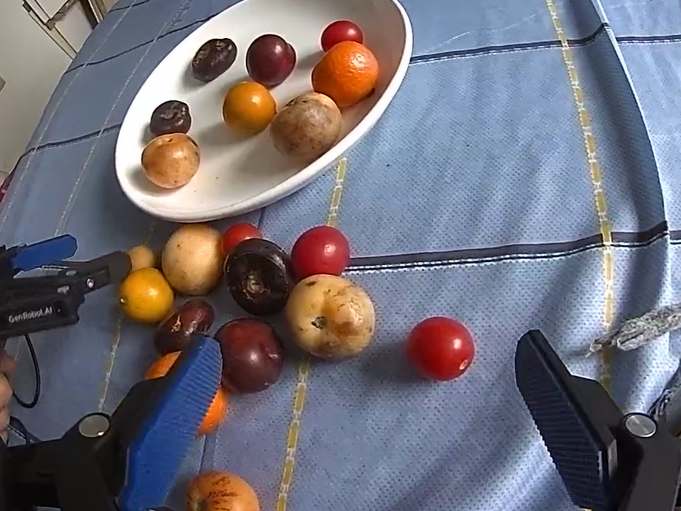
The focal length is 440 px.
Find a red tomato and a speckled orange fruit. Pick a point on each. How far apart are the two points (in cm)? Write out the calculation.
Red tomato: at (439, 347), depth ≈ 18.1 cm
Speckled orange fruit: at (222, 504), depth ≈ 16.5 cm
Gap in the image plane ≈ 12.8 cm
Depth gap = 18.1 - 16.5 = 1.6 cm
Total distance = √(gap in the image plane² + depth gap²) = √(12.8² + 1.6²) = 12.9 cm
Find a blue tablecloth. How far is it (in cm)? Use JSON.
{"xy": [508, 177], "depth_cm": 24.0}
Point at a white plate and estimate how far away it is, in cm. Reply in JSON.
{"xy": [374, 7], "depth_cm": 31.9}
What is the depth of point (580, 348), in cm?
17.8
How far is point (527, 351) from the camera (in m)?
0.10
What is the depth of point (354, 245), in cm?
24.9
